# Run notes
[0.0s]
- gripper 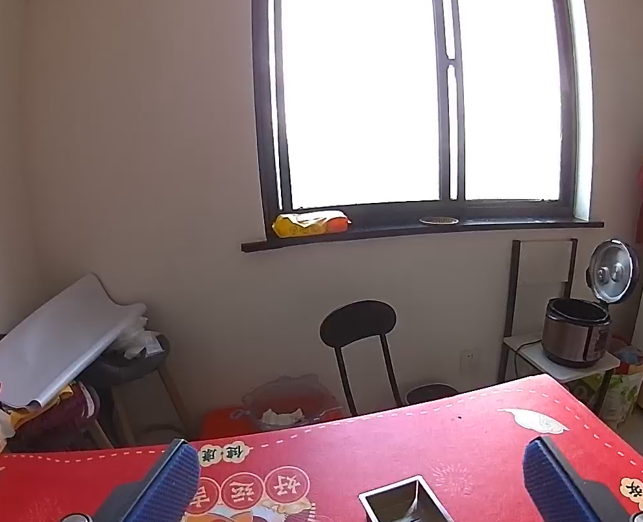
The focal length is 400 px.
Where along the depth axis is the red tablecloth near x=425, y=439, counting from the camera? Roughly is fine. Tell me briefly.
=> Approximately 0.6 m.
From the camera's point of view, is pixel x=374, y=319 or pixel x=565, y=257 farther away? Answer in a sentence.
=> The more distant is pixel x=565, y=257.
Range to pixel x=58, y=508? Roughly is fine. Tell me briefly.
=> 0.5 m or so.
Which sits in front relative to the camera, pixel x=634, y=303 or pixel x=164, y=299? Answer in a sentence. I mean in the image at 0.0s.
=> The closer one is pixel x=164, y=299.
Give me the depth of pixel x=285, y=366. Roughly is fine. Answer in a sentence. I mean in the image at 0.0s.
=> Pixel x=285, y=366 sits about 1.4 m away.
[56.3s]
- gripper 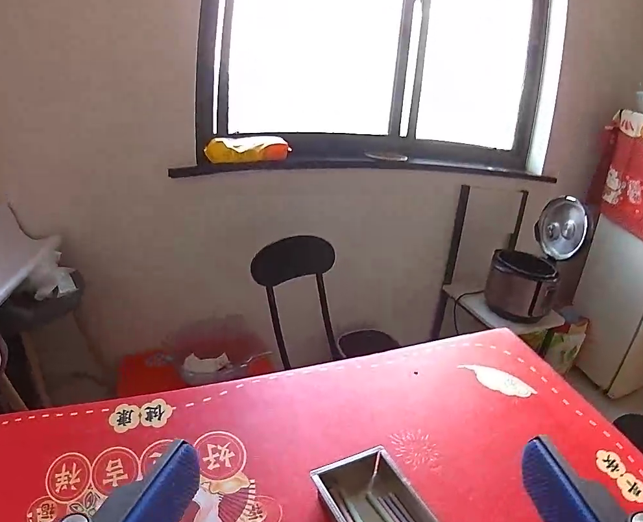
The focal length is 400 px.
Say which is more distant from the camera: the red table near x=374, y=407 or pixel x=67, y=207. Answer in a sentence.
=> Pixel x=67, y=207, it's more distant.
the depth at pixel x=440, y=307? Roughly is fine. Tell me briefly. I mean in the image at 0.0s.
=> Close to 1.5 m.
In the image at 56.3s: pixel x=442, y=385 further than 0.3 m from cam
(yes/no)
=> yes
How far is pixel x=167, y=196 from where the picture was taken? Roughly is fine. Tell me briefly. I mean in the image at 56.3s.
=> About 1.1 m from the camera.
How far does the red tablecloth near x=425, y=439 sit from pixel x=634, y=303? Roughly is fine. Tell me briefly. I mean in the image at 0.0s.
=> Best guess: 1.7 m.
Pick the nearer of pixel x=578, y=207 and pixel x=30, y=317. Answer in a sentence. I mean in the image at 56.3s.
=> It's pixel x=30, y=317.
